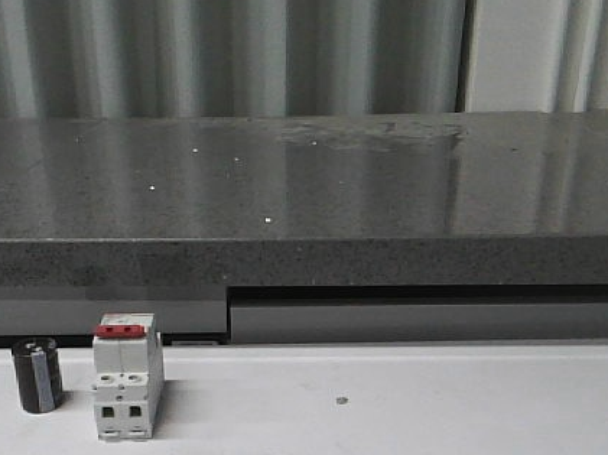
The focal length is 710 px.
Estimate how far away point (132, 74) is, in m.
1.081
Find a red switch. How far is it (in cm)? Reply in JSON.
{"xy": [126, 377], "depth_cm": 44.5}
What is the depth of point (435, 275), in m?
0.547
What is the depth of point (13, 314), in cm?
57.9
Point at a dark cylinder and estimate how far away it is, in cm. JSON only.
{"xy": [38, 374], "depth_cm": 47.6}
